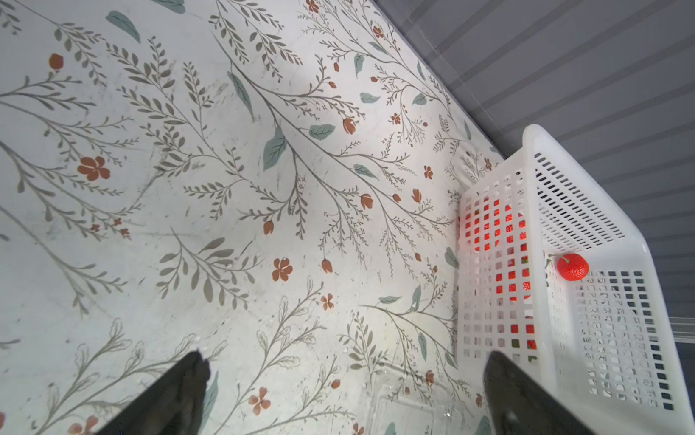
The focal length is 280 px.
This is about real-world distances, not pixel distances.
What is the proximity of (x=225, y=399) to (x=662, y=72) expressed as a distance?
547 millimetres

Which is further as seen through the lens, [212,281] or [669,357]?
[669,357]

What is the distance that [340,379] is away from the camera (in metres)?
0.22

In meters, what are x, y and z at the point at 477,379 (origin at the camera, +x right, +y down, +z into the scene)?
(0.137, 0.160, 0.312)

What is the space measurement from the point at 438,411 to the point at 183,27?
0.37 m

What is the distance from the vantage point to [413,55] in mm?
378

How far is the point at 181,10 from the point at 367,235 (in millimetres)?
226

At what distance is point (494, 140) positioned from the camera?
0.49 metres

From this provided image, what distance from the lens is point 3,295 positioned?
0.440ft

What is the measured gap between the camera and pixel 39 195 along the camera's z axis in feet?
0.48

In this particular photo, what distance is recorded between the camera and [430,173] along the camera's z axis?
0.34 meters

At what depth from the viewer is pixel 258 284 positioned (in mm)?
203

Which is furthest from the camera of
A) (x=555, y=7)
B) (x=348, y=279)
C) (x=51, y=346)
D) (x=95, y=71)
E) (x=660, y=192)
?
(x=660, y=192)

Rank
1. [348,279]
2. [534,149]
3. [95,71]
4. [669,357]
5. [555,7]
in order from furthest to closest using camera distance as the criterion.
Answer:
[669,357] > [555,7] > [534,149] > [348,279] > [95,71]

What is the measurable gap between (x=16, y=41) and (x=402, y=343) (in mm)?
327

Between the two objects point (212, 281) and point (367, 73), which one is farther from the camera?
point (367, 73)

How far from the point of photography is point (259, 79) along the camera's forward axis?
0.24m

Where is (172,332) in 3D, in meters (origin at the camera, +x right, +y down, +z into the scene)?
(-0.103, 0.063, 0.169)

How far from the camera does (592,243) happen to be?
0.43 meters

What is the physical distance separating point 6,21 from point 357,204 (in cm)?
24.9

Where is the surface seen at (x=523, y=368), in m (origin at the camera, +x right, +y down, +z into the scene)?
(0.129, 0.103, 0.217)

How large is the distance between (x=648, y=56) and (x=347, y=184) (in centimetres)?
38.8

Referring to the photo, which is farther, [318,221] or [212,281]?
[318,221]
